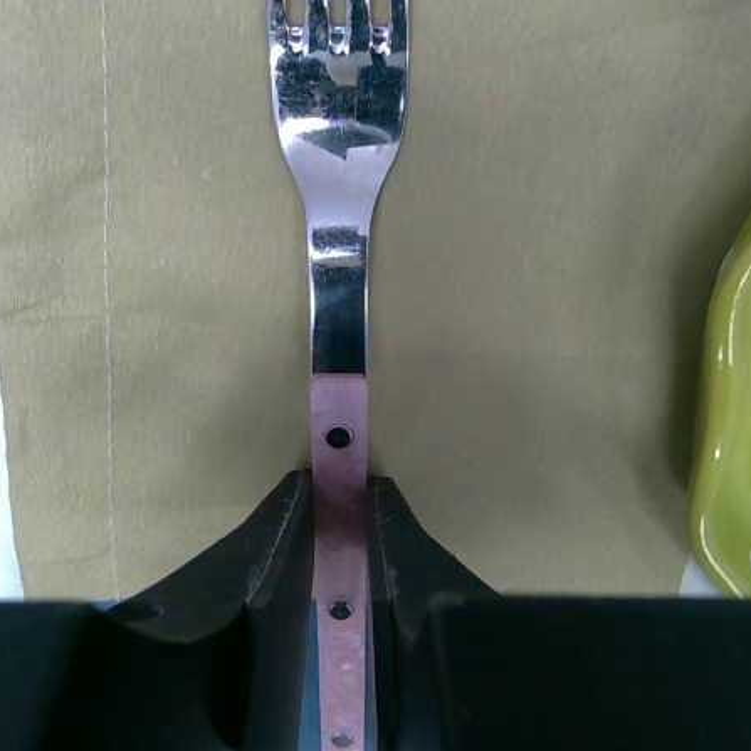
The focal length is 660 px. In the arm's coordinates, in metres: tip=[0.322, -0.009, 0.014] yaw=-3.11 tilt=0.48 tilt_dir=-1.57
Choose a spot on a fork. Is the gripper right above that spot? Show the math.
Fork: at (336, 74)
Where the gripper would land: (342, 488)
Offset right in the picture ≈ 0.001 m
Offset up in the picture ≈ 0.083 m
Picture right, in the arm's axes = (cos(yaw), sin(yaw)) = (cos(-3.11), sin(-3.11)) = (-1.000, -0.032)
Picture up, in the arm's axes = (-sin(yaw), cos(yaw)) = (0.032, -1.000)
Move = offset right · picture right + offset up · picture up = 0.001 · (-1.000, -0.032) + 0.083 · (0.032, -1.000) = (0.002, -0.083) m
New position = tip + move = (0.322, -0.009) + (0.002, -0.083) = (0.324, -0.092) m
Length of the move = √(0.002² + (-0.083)²) = 0.083 m
Lined up (within 0.02 m)? 0.083 ≥ 0.02, so no
